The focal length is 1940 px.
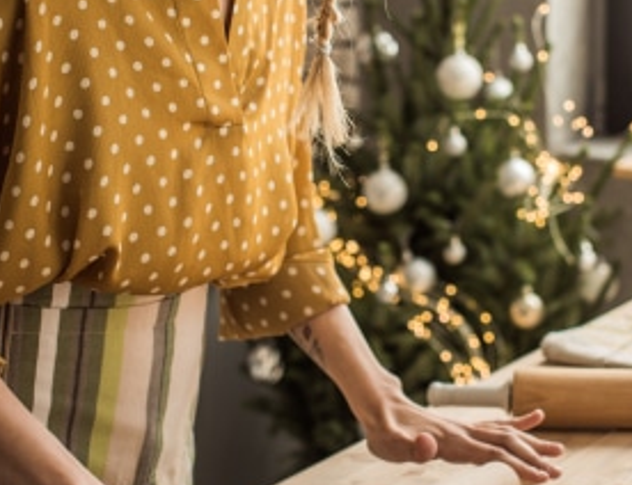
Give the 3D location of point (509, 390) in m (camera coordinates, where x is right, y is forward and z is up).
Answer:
(0.22, 2.24, -0.17)

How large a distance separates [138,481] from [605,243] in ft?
6.84

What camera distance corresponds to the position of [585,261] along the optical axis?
3710 millimetres

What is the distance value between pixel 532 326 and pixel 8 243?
2.02m

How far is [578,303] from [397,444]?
1.80m

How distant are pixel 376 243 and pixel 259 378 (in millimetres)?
410

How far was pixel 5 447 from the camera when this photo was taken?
1.66 meters

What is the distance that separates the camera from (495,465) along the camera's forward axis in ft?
6.40

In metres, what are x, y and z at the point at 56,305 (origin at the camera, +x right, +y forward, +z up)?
(-0.26, 1.94, -0.06)

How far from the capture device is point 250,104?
2004 mm

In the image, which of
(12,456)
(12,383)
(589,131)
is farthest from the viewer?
(589,131)

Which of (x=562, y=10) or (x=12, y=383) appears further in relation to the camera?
(x=562, y=10)

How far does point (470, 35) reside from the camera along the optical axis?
380cm

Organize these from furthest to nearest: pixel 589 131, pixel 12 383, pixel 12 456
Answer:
pixel 589 131 > pixel 12 383 > pixel 12 456

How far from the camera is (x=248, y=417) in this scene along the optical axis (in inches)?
165

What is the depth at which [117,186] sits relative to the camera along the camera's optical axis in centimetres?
183

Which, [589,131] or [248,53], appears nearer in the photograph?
[248,53]

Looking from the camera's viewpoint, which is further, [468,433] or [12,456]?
[468,433]

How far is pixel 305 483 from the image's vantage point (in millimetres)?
2072

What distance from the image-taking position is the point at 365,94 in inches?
168

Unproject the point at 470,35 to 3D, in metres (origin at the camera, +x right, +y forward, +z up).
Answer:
(0.30, 3.80, 0.41)

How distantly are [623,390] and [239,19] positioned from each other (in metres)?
0.62

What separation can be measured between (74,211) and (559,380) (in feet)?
2.19
